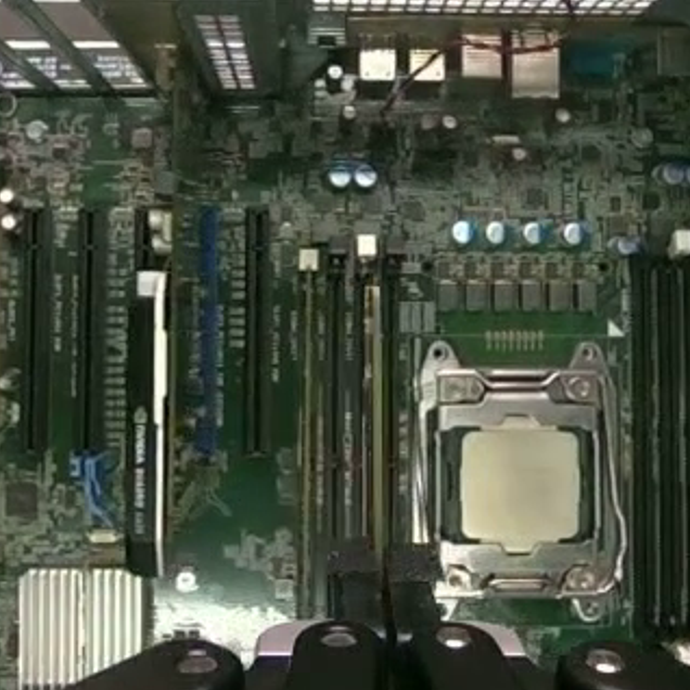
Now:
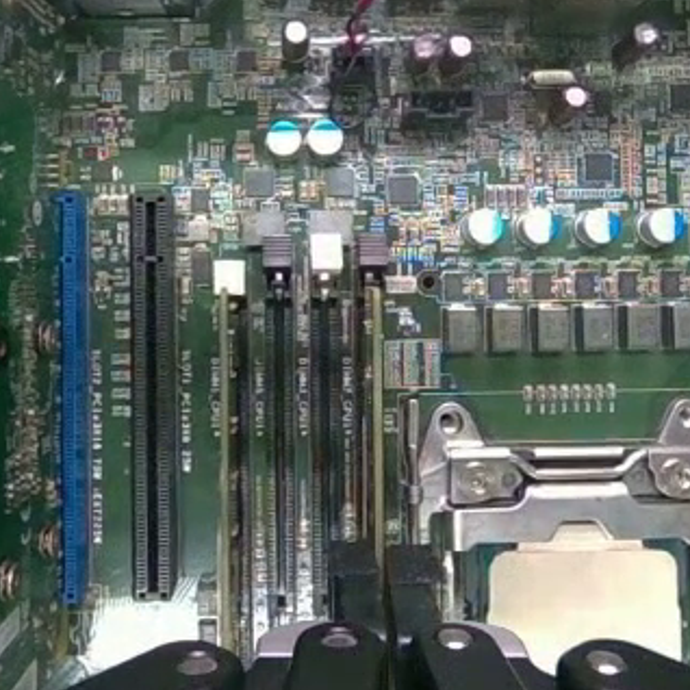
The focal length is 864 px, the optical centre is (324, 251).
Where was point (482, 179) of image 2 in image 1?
[462, 203]
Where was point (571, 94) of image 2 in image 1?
[516, 152]
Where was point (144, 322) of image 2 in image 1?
[254, 288]
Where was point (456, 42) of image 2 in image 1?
[447, 119]
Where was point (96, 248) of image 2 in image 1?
[221, 242]
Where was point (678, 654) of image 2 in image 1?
[578, 497]
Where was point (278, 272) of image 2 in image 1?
[336, 258]
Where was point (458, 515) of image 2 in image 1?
[443, 409]
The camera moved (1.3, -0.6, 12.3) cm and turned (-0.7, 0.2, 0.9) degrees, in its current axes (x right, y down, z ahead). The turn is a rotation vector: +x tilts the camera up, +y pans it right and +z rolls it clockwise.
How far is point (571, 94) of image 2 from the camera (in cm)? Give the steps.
Match in image 1: (516, 152)
Lens distortion: small
Corrected for the turn = (516, 152) rotated by (0.7, -0.2, -0.9) degrees = (511, 138)
Shift in x = 511 − 571 = -60 px
Pixels from centre = 511 − 324 = 187 px
Depth = (focal length × move right − pixels from centre × move ahead) ÷ shift = (864 × 1.3 − 187 × 12.3) ÷ (-60) = (1123.2 − 2300.1) ÷ (-60) = -1176.9 ÷ (-60) = 19.6 cm
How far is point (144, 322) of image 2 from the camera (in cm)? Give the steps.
Match in image 1: (254, 288)
Lens distortion: small
Corrected for the turn = (254, 288) rotated by (0.7, -0.2, -0.9) degrees = (252, 279)
Shift in x = 252 − 144 = 108 px
Pixels from centre = 252 − 324 = -72 px
Depth = (focal length × move right − pixels from centre × move ahead) ÷ shift = (864 × 1.3 − (-72) × 12.3) ÷ 108 = (1123.2 − (-885.6)) ÷ 108 = 2008.8 ÷ 108 = 18.6 cm
